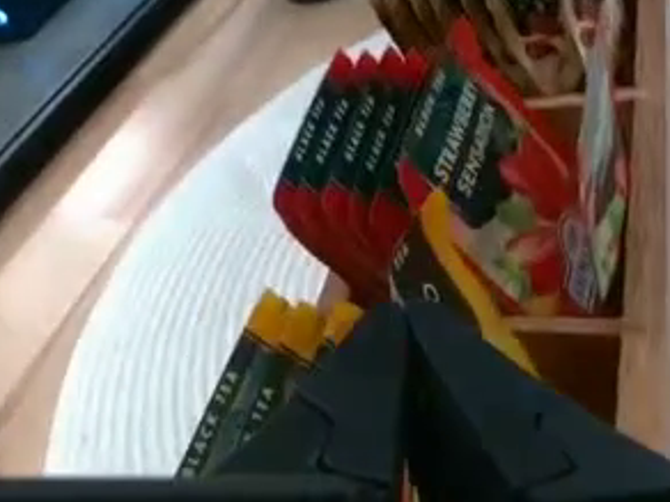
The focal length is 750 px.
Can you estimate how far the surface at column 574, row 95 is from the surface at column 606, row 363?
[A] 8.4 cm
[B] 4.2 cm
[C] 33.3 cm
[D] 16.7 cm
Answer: [A]
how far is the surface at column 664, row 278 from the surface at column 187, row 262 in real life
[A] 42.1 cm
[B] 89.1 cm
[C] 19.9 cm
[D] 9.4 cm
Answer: [C]
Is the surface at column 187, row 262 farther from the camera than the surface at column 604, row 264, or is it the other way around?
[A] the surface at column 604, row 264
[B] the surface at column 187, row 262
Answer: [B]
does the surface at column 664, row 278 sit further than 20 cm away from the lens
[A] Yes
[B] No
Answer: [B]
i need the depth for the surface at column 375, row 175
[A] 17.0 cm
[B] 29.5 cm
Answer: [A]
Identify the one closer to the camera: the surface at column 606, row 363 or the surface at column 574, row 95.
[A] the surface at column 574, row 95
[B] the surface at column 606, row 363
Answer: [B]
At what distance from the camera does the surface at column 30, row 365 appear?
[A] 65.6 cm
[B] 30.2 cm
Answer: [B]
